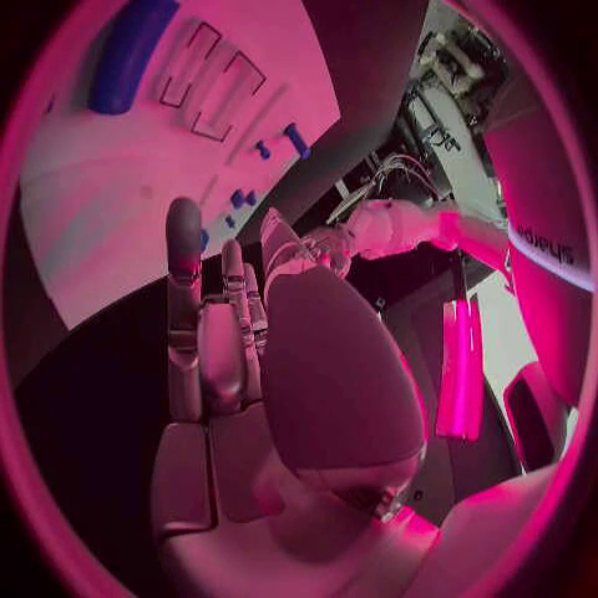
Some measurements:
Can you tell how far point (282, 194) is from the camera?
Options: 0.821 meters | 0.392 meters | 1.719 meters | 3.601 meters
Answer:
0.392 meters
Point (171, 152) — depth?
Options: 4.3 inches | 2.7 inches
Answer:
4.3 inches
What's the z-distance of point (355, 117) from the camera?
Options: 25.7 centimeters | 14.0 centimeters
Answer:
25.7 centimeters
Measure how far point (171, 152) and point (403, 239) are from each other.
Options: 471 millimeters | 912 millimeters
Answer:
471 millimeters
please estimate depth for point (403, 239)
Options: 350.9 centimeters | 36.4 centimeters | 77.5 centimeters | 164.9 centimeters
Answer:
36.4 centimeters
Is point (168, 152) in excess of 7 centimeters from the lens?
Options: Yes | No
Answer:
Yes
